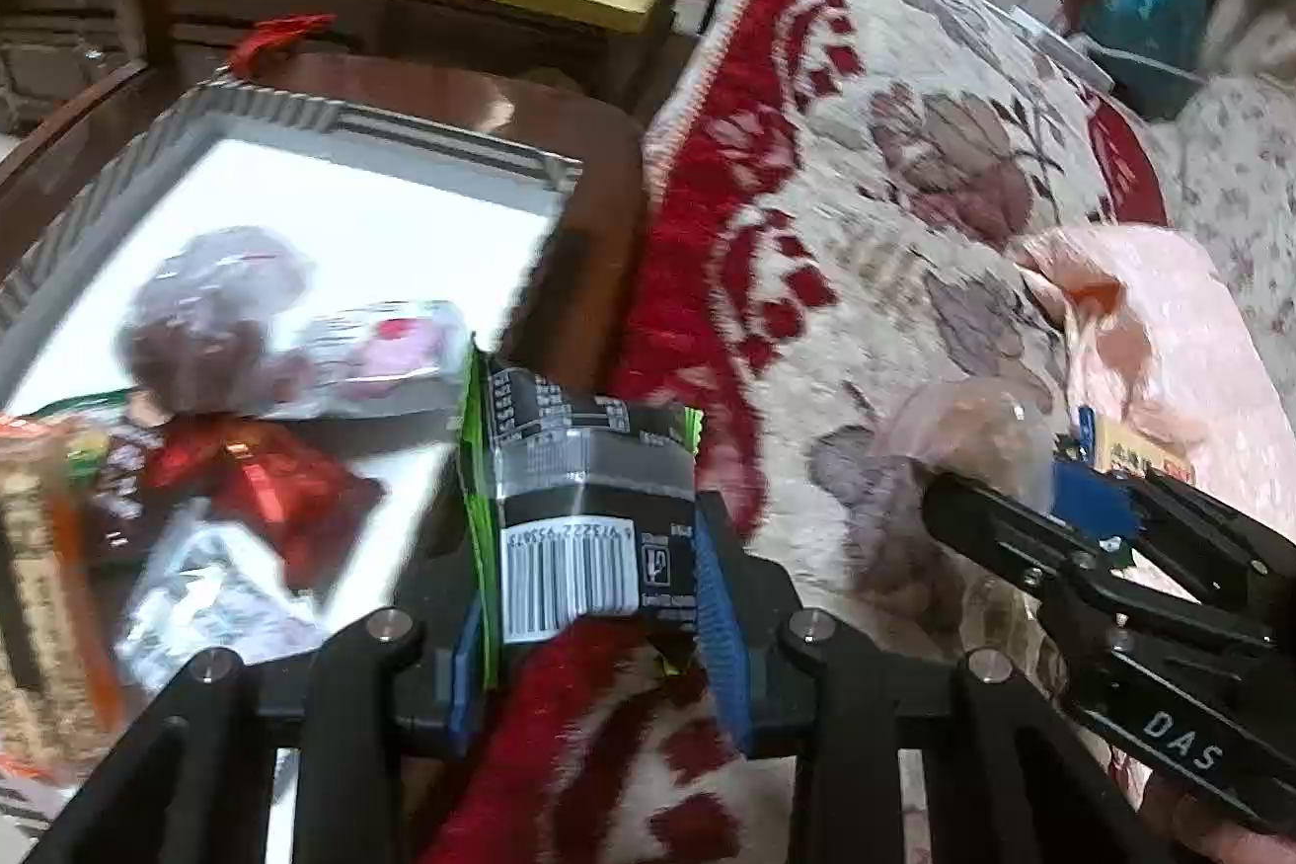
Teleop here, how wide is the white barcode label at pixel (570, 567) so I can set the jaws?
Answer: ~2 cm
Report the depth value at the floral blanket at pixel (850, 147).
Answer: ~42 cm
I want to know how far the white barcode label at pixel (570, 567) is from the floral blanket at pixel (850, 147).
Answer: ~43 cm
